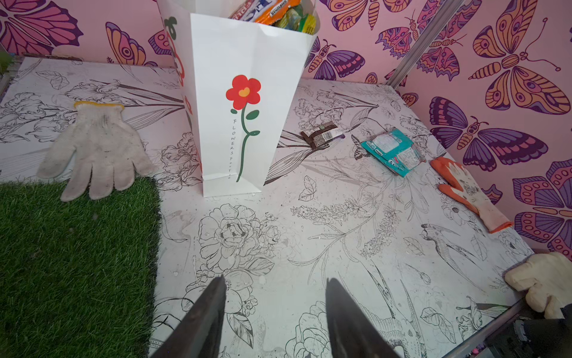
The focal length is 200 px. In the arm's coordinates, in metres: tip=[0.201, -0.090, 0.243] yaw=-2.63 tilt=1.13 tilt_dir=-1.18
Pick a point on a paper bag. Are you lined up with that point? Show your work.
Paper bag: pixel (228, 62)
Going straight down, the gripper lands at: (228, 322)
Gap right in the picture ≈ -0.044 m
Gap up in the picture ≈ 0.182 m
Picture right, in the arm's axes = (cos(yaw), sin(yaw)) = (cos(-2.63), sin(-2.63)) = (-0.872, -0.490)
Picture up, in the arm's axes = (-sin(yaw), cos(yaw)) = (0.490, -0.872)
Move = gap right * picture right + gap up * picture up = -0.044 * (-0.872, -0.490) + 0.182 * (0.490, -0.872) = (0.128, -0.137) m
New position = tip + move = (0.201, -0.090) + (0.128, -0.137) = (0.329, -0.227) m
Length of the move = sqrt(0.128^2 + (-0.137)^2) = 0.187 m
Lined up (within 0.02 m)? 0.187 >= 0.02, so no
